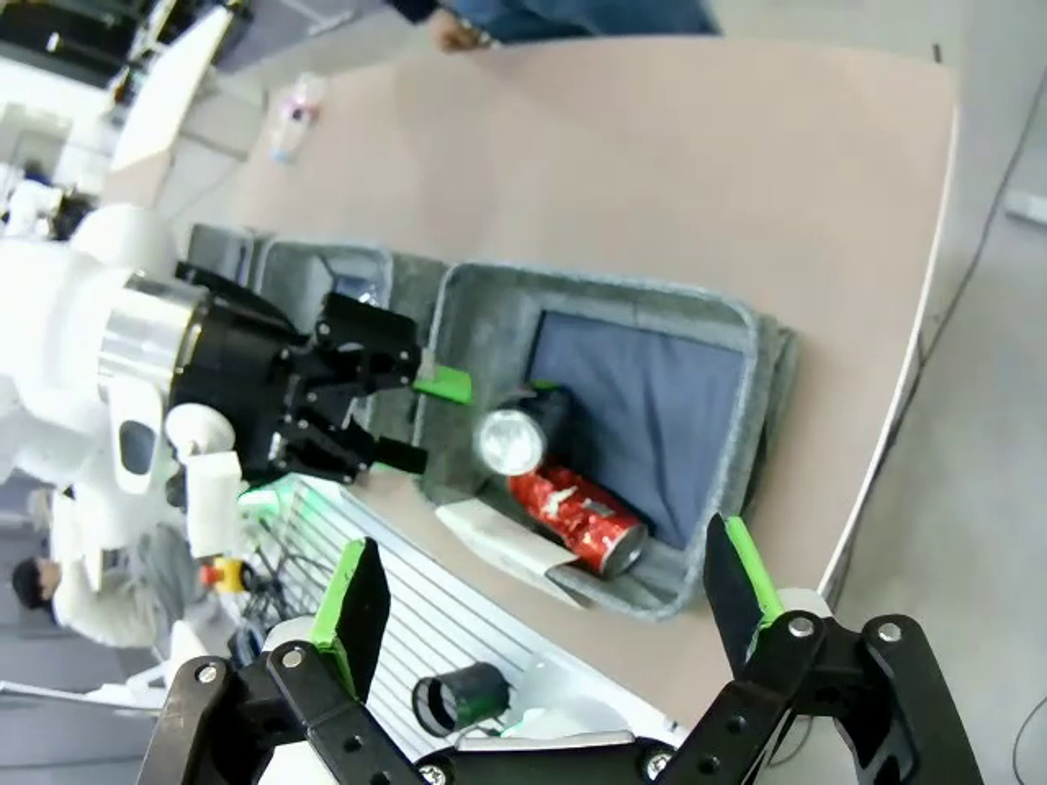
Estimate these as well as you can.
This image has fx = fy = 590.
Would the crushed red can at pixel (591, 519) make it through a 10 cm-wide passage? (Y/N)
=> Y
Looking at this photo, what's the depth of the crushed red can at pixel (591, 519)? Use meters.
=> The camera is separated from the crushed red can at pixel (591, 519) by 0.458 m.
